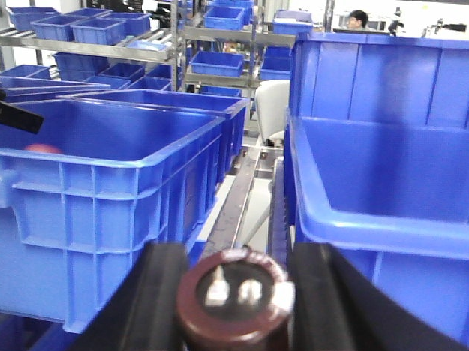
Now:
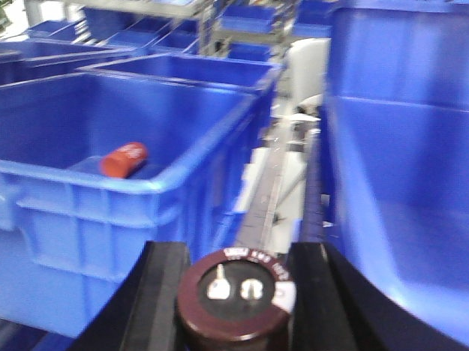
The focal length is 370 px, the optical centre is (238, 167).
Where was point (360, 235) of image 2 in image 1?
[309, 193]
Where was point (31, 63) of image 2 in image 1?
[12, 92]
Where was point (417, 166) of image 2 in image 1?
[370, 177]
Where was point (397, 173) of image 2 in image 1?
[353, 184]
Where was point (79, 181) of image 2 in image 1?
[71, 160]
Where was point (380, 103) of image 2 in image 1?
[334, 122]
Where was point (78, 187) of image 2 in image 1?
[68, 169]
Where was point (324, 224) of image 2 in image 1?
[290, 231]
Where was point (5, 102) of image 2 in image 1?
out of view
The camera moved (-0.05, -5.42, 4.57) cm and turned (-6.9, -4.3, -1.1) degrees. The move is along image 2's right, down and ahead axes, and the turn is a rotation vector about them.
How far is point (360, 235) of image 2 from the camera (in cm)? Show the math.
In image 1: (309, 193)
Lens distortion: small
Without the rotation = (309, 193) rotated by (6.9, 4.3, 1.1) degrees = (338, 150)
Disparity in y = 150 - 235 = -85 px
Pixels from centre = 150 - 167 = -17 px
Depth = (focal length * move down - pixels from centre * move ahead) / disparity = (370 * (-5.42) - (-17) * 4.57) / (-85) = (-2005.4 - (-77.69)) / (-85) = -1927.71 / (-85) = 22.7 cm
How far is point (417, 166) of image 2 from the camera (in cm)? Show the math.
In image 1: (370, 177)
Lens distortion: small
Without the rotation = (370, 177) rotated by (6.9, 4.3, 1.1) degrees = (403, 135)
Disparity in y = 135 - 166 = -31 px
Pixels from centre = 135 - 167 = -32 px
Depth = (focal length * move down - pixels from centre * move ahead) / disparity = (370 * (-5.42) - (-32) * 4.57) / (-31) = (-2005.4 - (-146.24)) / (-31) = -1859.16 / (-31) = 60.0 cm
